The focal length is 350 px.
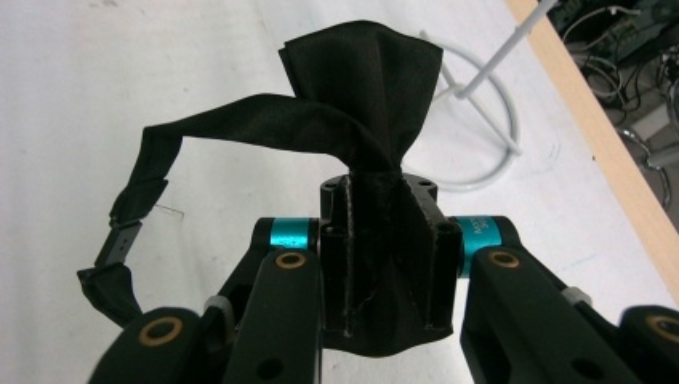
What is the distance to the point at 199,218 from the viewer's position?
0.655ft

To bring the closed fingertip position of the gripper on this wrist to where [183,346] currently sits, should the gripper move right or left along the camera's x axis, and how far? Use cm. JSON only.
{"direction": "left", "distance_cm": 3.2}

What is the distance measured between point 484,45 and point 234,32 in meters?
0.22

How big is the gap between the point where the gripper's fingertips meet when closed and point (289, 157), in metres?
0.12

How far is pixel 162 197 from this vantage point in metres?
0.20

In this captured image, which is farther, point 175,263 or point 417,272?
point 175,263

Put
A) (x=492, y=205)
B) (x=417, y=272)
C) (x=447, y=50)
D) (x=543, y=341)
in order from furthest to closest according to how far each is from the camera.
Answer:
(x=447, y=50) > (x=492, y=205) > (x=417, y=272) > (x=543, y=341)

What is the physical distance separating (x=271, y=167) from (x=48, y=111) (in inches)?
5.17

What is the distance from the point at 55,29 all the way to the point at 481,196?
0.30 meters

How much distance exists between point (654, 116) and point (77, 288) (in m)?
1.75

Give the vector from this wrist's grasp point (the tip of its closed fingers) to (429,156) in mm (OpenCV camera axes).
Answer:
(57, -35, 142)

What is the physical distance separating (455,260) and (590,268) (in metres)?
0.24

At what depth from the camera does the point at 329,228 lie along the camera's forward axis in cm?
8.2

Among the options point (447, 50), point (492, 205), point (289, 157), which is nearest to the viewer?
point (289, 157)

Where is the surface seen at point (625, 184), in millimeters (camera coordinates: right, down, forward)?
(266, -7, 321)

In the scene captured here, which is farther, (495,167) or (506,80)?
(506,80)

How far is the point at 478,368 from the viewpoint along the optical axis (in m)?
0.07

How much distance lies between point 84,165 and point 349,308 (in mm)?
189

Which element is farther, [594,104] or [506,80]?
[594,104]

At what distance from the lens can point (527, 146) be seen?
280mm

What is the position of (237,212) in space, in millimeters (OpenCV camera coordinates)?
(-60, 12, 206)

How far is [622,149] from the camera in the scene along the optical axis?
338 mm

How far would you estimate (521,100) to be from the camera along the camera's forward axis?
298 millimetres

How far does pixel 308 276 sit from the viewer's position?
65mm

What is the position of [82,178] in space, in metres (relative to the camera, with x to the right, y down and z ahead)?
(-0.143, -0.008, 0.192)

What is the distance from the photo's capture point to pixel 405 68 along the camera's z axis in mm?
89

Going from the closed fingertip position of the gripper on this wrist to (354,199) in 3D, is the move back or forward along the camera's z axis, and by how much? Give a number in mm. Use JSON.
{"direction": "back", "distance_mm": 19}
